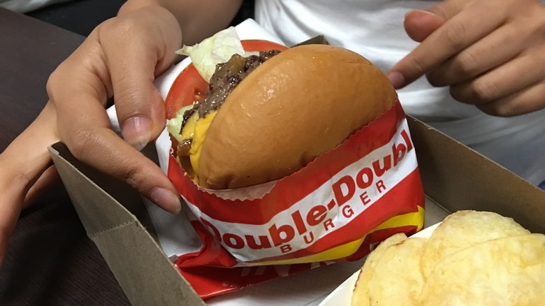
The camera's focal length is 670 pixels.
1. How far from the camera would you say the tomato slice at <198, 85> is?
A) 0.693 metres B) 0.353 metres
B
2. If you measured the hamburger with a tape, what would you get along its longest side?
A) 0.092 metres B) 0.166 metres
A
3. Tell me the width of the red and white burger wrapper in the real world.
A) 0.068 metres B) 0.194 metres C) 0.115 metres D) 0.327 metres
C
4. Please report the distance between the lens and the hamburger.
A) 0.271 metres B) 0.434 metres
A
